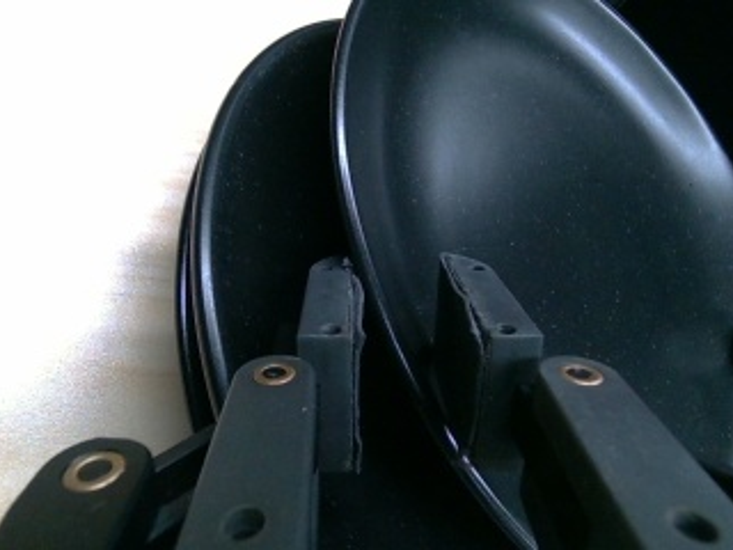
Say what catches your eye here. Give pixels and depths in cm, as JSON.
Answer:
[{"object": "top plate", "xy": [557, 207], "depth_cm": 18.8}]

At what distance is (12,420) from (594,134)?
216mm

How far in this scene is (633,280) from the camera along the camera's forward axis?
195mm

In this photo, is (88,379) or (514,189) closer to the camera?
(88,379)

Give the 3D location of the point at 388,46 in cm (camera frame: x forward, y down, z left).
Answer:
(14.2, -6.5, -0.6)

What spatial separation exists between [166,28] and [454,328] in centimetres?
13.5

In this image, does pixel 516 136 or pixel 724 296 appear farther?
pixel 724 296

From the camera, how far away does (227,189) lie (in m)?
0.091

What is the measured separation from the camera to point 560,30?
206 mm

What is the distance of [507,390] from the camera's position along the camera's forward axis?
75mm

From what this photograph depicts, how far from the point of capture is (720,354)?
197 mm

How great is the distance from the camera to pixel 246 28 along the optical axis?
179 mm

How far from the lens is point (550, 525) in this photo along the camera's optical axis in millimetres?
63

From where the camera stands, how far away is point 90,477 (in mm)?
55

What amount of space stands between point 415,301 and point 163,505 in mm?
68

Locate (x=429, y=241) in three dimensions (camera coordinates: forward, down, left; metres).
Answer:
(0.138, -0.009, -0.017)

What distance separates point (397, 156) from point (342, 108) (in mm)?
31

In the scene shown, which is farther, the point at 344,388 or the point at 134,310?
the point at 134,310
